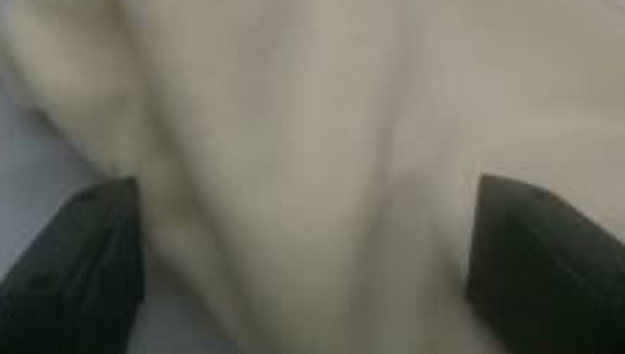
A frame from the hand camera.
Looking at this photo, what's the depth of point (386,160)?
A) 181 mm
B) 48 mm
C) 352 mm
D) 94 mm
D
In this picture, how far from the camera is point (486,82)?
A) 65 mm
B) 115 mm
B
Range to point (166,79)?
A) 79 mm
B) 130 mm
A
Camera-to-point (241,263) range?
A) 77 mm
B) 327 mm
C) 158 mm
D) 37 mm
A
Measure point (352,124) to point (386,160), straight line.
8 mm
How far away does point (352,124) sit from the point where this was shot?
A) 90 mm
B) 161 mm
A
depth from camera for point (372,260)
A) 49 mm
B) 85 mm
B
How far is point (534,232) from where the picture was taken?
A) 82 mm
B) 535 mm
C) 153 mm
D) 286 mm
A
